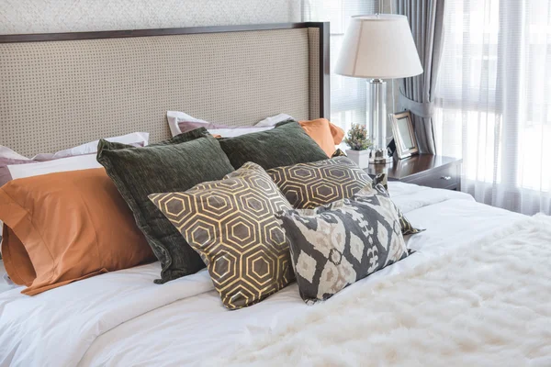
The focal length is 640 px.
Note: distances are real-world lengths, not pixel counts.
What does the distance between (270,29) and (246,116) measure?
0.45 metres

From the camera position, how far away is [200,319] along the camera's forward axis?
1701 millimetres

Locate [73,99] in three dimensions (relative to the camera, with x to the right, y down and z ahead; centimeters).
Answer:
(-77, -32, 243)

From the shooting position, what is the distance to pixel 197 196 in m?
1.91

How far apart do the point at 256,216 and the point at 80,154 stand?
826 mm

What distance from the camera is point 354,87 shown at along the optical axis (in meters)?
3.90

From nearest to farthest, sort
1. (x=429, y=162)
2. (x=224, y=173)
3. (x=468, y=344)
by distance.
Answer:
(x=468, y=344) < (x=224, y=173) < (x=429, y=162)

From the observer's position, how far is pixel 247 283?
5.92ft

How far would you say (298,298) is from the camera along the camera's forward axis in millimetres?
1826

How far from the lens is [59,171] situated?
2.18 meters

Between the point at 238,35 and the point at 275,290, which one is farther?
the point at 238,35

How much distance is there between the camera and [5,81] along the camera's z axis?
2240mm

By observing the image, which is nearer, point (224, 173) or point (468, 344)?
point (468, 344)

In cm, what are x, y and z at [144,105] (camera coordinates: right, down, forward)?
(-55, -32, 265)

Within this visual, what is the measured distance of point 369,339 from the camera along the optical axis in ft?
4.97

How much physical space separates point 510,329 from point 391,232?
545 mm

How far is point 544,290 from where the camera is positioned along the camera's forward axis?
1.78 metres

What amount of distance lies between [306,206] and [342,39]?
1454mm

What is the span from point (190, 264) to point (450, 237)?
3.09ft

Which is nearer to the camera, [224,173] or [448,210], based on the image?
[224,173]

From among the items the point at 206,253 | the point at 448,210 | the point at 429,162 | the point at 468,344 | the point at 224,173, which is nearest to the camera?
the point at 468,344

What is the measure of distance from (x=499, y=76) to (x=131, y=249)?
7.68ft

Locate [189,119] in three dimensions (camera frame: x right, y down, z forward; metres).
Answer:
(-0.37, -0.28, 2.77)
